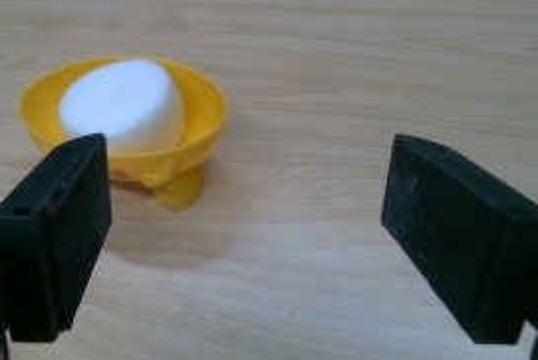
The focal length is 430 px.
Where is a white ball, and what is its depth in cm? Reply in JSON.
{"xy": [124, 102], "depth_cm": 22.3}
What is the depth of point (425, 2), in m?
0.34
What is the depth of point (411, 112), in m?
0.27
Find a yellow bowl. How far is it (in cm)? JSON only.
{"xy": [167, 170], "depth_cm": 21.4}
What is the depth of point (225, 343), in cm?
19.6
